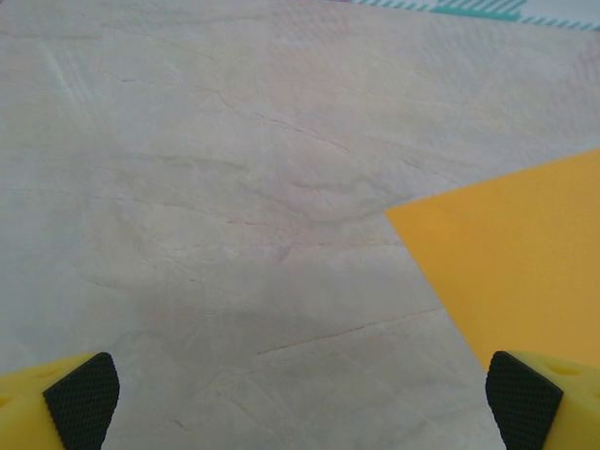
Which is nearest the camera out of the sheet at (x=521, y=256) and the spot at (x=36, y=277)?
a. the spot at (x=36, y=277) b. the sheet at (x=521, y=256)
a. the spot at (x=36, y=277)
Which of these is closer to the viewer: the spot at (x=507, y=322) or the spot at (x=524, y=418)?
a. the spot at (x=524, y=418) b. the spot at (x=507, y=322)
a. the spot at (x=524, y=418)
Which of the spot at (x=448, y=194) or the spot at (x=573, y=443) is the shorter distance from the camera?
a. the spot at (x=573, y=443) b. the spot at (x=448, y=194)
a. the spot at (x=573, y=443)
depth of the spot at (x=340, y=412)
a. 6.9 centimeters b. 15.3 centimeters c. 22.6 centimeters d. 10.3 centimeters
b. 15.3 centimeters
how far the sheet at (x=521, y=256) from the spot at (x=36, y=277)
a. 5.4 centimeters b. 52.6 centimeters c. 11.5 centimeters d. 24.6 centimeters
d. 24.6 centimeters
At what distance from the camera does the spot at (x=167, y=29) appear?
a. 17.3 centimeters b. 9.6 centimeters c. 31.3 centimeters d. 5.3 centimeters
c. 31.3 centimeters
